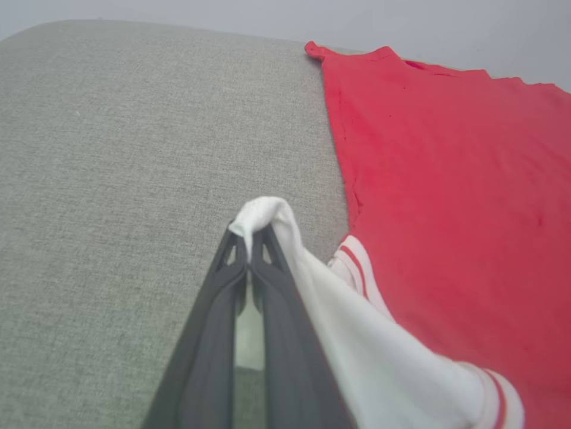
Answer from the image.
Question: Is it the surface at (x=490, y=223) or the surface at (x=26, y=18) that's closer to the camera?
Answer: surface at (x=490, y=223)

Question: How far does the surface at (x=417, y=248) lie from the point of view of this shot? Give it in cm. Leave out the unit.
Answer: 18.1

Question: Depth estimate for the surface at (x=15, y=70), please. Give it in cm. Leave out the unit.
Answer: 24.7

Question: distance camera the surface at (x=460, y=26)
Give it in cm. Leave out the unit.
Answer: 54.6

